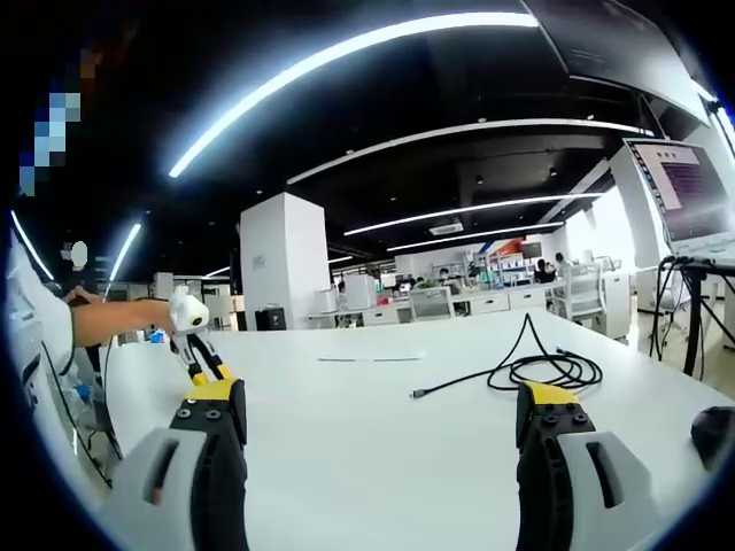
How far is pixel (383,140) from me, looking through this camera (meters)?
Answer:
Approx. 2.81m
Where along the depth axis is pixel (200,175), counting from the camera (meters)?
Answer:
Approx. 2.47m
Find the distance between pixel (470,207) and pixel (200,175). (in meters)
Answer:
Approx. 5.22m
